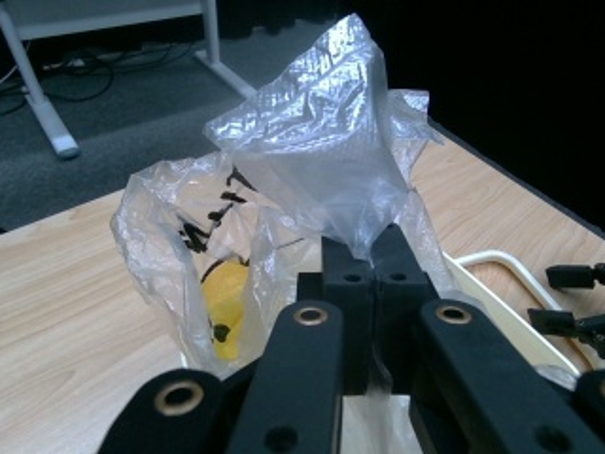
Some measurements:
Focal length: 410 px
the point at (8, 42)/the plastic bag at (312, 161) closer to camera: plastic bag at (312, 161)
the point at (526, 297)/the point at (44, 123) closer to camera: point at (526, 297)
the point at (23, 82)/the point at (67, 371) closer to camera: point at (67, 371)
